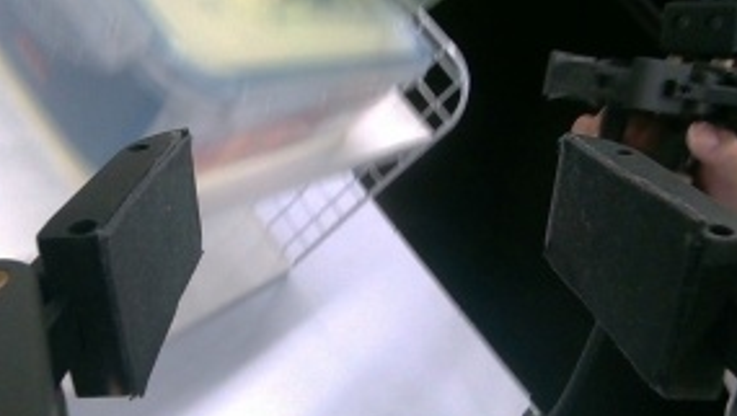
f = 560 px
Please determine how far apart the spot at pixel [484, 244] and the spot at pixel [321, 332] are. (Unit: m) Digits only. 0.783
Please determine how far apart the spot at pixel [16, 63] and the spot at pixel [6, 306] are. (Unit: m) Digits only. 0.169
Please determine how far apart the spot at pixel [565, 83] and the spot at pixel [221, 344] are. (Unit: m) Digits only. 0.307
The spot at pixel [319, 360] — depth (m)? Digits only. 0.493
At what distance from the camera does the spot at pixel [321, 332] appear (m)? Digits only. 0.515
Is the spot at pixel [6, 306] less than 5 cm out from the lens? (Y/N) N
